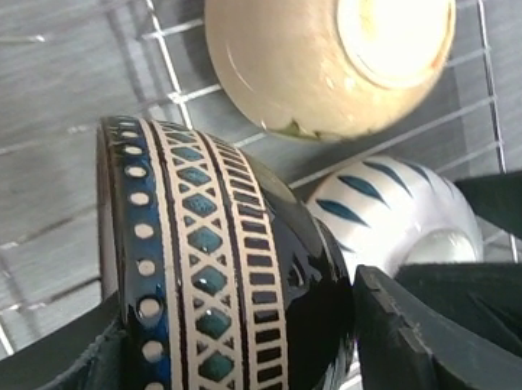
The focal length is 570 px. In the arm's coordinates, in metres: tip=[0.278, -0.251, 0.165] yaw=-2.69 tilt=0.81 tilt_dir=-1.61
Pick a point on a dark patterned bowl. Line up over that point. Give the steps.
Dark patterned bowl: pixel (232, 279)
Going straight down, the gripper lands at: (263, 271)
Error right in the image: about -0.020 m
Error up in the image: about 0.009 m
Image right, in the arm's axes = (cos(yaw), sin(yaw)) = (cos(-2.69), sin(-2.69)) = (-0.900, -0.436)
Image up, in the arm's axes = (-sin(yaw), cos(yaw)) = (0.436, -0.900)
Move = error right * image right + error up * image up = -0.020 * (-0.900, -0.436) + 0.009 * (0.436, -0.900) = (0.022, 0.001) m
Goal = tip + move = (0.278, -0.251) + (0.022, 0.001) = (0.300, -0.250) m
Distance to move = sqrt(0.022^2 + 0.001^2) = 0.022 m
Lined up before moving (within 0.02 m)? 0.022 >= 0.02, so no
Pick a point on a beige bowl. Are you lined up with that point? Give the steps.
Beige bowl: pixel (330, 0)
Going straight down, the gripper lands at: (263, 271)
Error right in the image: about 0.056 m
Error up in the image: about 0.081 m
Image right, in the arm's axes = (cos(yaw), sin(yaw)) = (cos(-2.69), sin(-2.69)) = (-0.900, -0.436)
Image up, in the arm's axes = (-sin(yaw), cos(yaw)) = (0.436, -0.900)
Move = error right * image right + error up * image up = 0.056 * (-0.900, -0.436) + 0.081 * (0.436, -0.900) = (-0.015, -0.097) m
Goal = tip + move = (0.278, -0.251) + (-0.015, -0.097) = (0.263, -0.348) m
Distance to move = sqrt((-0.015)^2 + (-0.097)^2) = 0.098 m
Lined up (within 0.02 m)? 0.098 >= 0.02, so no
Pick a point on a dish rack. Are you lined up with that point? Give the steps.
Dish rack: pixel (3, 5)
Going straight down, the gripper lands at: (263, 271)
Error right in the image: about -0.052 m
Error up in the image: about 0.084 m
Image right, in the arm's axes = (cos(yaw), sin(yaw)) = (cos(-2.69), sin(-2.69)) = (-0.900, -0.436)
Image up, in the arm's axes = (-sin(yaw), cos(yaw)) = (0.436, -0.900)
Move = error right * image right + error up * image up = -0.052 * (-0.900, -0.436) + 0.084 * (0.436, -0.900) = (0.083, -0.053) m
Goal = tip + move = (0.278, -0.251) + (0.083, -0.053) = (0.361, -0.304) m
Distance to move = sqrt(0.083^2 + (-0.053)^2) = 0.098 m
Lined up (within 0.02 m)? 0.098 >= 0.02, so no
